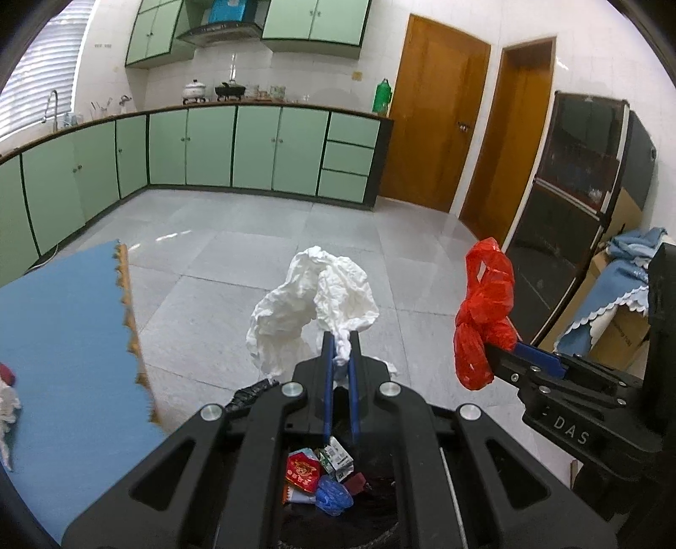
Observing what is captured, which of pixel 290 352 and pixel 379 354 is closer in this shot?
pixel 290 352

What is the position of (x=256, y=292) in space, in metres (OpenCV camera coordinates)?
(-0.347, 0.063, 1.026)

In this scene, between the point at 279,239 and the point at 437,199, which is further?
the point at 437,199

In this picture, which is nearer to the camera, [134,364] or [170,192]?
[134,364]

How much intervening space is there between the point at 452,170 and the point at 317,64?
1.715m

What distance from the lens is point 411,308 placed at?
43.89 inches

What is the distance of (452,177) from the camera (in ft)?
7.908

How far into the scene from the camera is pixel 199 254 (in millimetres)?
1171

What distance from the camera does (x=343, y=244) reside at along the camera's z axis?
1.496 m

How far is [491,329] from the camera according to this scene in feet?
0.448

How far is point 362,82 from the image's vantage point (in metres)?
1.880

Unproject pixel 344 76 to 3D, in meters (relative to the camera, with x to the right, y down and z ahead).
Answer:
(0.035, -1.824, 1.846)

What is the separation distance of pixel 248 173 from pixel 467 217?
2.198 meters

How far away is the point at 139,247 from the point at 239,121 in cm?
118.6

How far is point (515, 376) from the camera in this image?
10.7 centimetres

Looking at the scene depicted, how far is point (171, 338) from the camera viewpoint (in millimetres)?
742

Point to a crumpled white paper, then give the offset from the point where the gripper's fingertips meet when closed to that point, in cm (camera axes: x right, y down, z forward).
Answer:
(309,313), offset (-2.1, -1.1, 3.7)

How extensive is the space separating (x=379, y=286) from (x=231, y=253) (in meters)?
0.750
